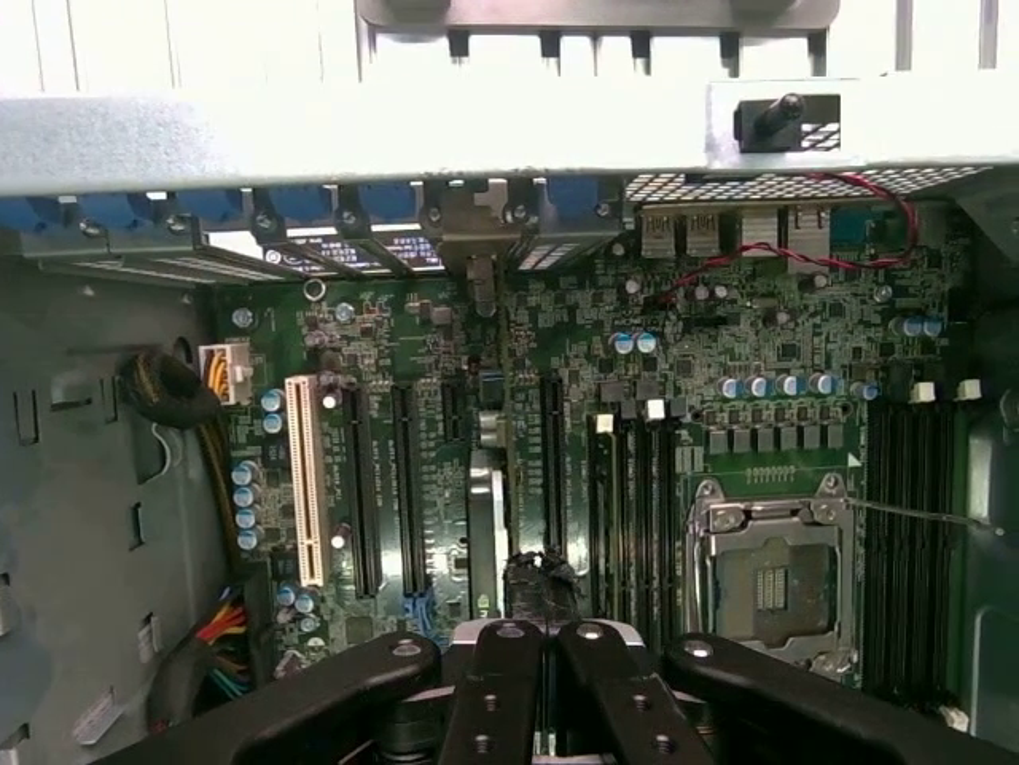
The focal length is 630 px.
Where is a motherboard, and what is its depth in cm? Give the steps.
Position in the image: (653, 431)
Edge pixels: (229, 430), (869, 444)
Size in the image = sqrt((869 - 229)^2 + (444 - 430)^2) = 640 px
True size: about 27.5 cm
Depth = focal length * true size / size in the image = 630 * 27.5 / 640 = 27.1 cm
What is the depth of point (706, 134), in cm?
11.1
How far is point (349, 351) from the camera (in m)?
0.260
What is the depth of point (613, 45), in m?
0.273
